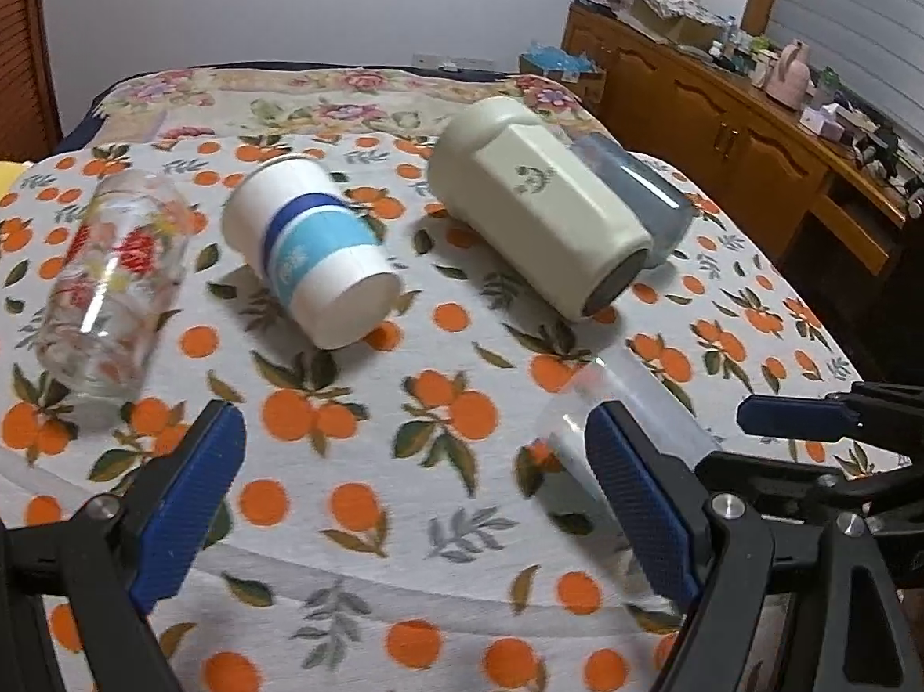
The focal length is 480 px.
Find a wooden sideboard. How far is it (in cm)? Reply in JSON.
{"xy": [737, 132], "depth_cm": 127.2}
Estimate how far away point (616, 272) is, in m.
0.248
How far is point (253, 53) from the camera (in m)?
1.890
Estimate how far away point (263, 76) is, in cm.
121.0
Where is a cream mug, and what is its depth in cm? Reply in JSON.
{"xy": [541, 210], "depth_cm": 25.4}
